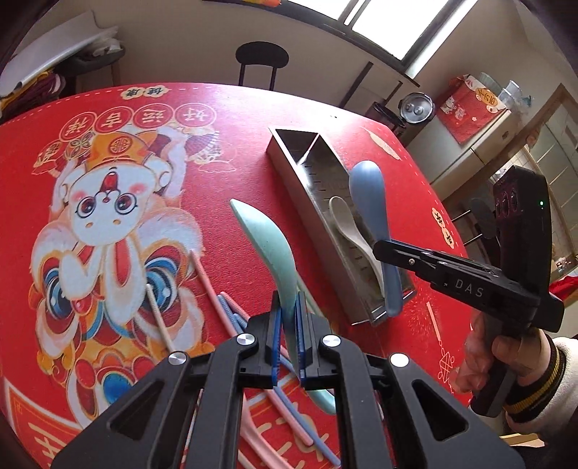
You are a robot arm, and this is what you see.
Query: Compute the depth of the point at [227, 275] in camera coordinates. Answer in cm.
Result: It's 20.7 centimetres away.
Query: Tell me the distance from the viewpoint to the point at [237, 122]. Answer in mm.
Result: I'd estimate 327 millimetres.
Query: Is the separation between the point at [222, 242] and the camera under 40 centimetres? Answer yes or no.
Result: Yes
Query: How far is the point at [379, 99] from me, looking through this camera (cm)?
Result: 128.4 centimetres from the camera.
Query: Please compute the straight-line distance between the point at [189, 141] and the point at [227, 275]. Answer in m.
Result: About 0.198 metres, straight-line.
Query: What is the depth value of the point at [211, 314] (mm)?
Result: Estimated at 183 millimetres.
